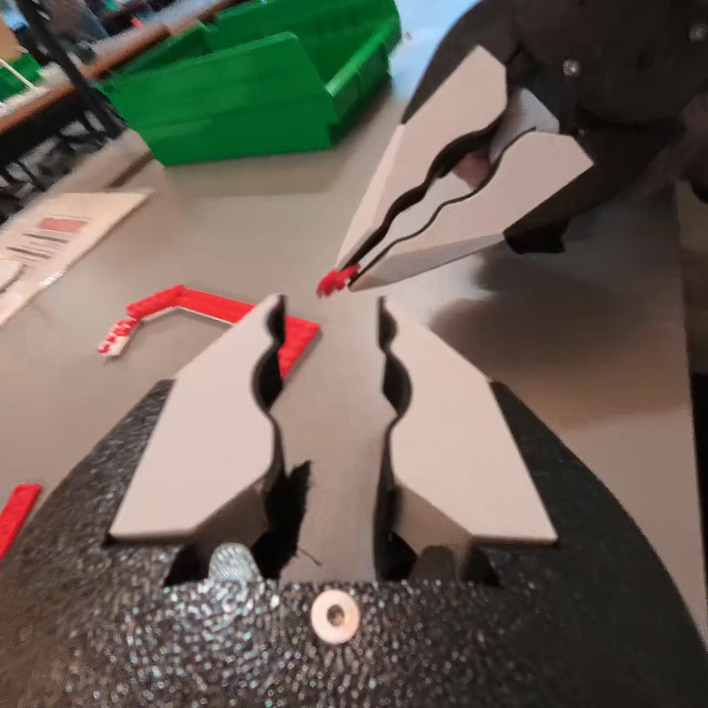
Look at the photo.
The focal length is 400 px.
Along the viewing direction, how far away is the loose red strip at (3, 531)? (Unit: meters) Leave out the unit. 0.204
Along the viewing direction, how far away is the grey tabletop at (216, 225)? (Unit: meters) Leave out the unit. 0.364
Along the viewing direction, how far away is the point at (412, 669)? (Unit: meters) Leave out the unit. 0.047
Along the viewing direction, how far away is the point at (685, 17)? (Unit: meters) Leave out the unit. 0.142
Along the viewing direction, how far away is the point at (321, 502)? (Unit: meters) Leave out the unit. 0.179
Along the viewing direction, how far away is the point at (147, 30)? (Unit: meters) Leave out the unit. 1.729
